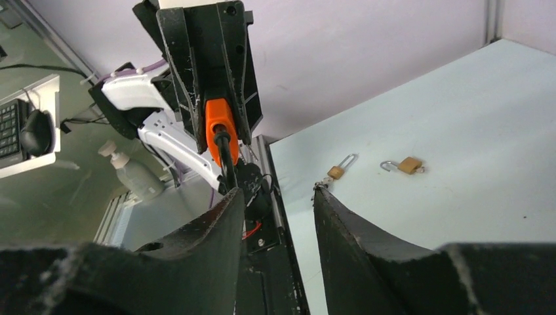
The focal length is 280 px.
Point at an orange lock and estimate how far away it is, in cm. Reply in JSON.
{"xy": [219, 116], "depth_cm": 18.0}
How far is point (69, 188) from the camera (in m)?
1.470
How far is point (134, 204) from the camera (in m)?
0.901
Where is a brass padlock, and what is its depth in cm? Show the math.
Pixel: (410, 167)
Edges: (380, 165), (421, 165)
Size in the image = 421 − 380 = 41 px
Actual size ≈ 8.2 cm
Depth = focal length × actual size ÷ size in the image = 280 × 8.2 ÷ 41 = 56.0 cm
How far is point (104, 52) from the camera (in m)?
0.679
